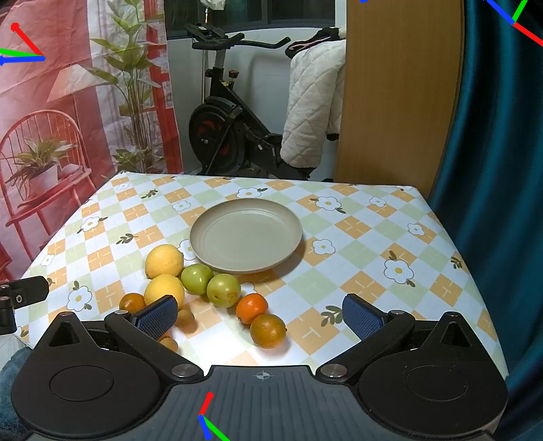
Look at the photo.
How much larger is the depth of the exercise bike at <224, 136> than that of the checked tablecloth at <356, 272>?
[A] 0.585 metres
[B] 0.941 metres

[B]

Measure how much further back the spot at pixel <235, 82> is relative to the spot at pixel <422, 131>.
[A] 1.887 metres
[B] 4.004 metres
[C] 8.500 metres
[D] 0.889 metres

[D]

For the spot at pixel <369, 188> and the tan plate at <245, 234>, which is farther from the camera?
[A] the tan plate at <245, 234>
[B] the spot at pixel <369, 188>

[B]

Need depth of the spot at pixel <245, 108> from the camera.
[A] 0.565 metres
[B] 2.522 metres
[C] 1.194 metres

[C]

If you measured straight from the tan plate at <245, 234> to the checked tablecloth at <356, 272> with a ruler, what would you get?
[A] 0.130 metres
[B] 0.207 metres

[B]

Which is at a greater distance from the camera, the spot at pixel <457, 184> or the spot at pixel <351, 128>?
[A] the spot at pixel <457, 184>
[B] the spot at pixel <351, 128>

[B]

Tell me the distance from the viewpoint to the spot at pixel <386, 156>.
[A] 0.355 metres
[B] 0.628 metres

[B]

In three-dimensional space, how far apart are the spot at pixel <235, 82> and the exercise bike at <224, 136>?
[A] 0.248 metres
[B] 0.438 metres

[B]

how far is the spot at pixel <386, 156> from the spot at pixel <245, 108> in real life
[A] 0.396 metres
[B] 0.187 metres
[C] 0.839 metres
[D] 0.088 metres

[C]

